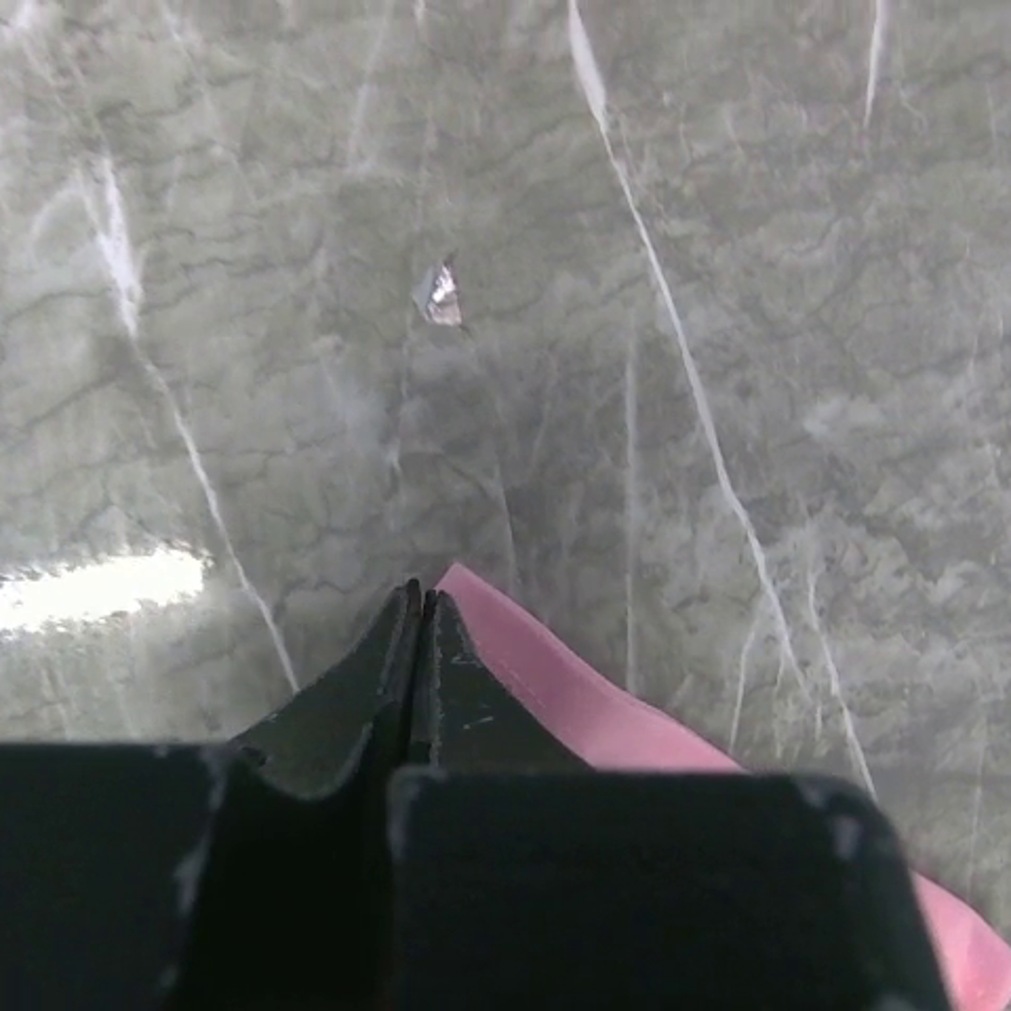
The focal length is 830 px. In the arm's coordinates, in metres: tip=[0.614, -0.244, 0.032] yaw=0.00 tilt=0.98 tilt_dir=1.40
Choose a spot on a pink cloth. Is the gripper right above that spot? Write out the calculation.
Pink cloth: pixel (603, 725)
Where the gripper would land: (416, 607)
Offset right in the image ≈ 0.038 m
Offset up in the image ≈ -0.024 m
Image right, in the arm's axes = (cos(yaw), sin(yaw)) = (cos(0.00), sin(0.00)) = (1.000, 0.000)
Image up, in the arm's axes = (-sin(yaw), cos(yaw)) = (0.000, 1.000)
Move = offset right × image right + offset up × image up = 0.038 × (1.000, 0.000) + (-0.024) × (0.000, 1.000) = (0.038, -0.024) m
New position = tip + move = (0.614, -0.244) + (0.038, -0.024) = (0.652, -0.268) m
Length of the move = √(0.038² + (-0.024)²) = 0.045 m
Lined up (within 0.02 m)? 0.045 ≥ 0.02, so no
